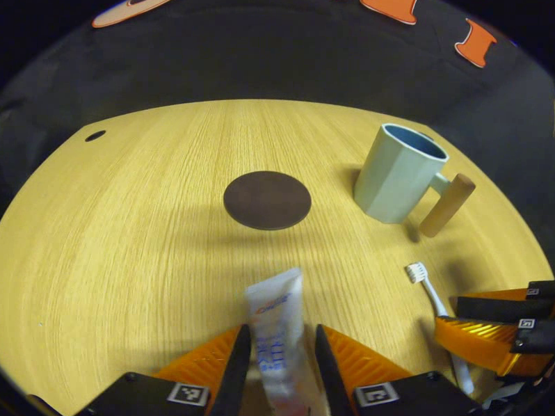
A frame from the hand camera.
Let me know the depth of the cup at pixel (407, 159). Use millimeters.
182

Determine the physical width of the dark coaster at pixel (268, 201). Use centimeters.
10.0

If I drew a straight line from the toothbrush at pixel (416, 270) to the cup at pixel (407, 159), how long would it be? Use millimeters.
133

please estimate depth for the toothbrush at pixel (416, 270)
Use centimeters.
20.8

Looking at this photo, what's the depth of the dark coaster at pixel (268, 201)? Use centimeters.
24.6

